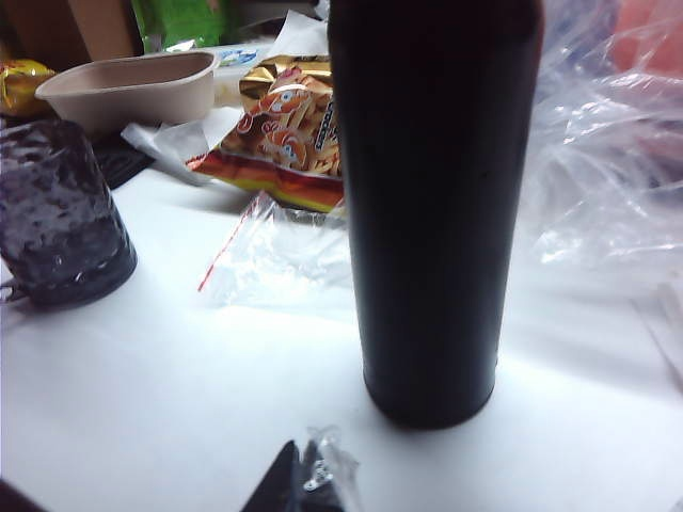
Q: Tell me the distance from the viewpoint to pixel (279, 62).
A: 470 mm
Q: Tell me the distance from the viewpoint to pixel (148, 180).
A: 445 mm
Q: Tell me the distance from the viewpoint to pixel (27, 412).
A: 254 mm
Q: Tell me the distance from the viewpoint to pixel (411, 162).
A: 145 mm
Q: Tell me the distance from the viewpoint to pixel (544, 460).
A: 208 mm
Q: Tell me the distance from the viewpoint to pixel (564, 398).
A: 231 mm
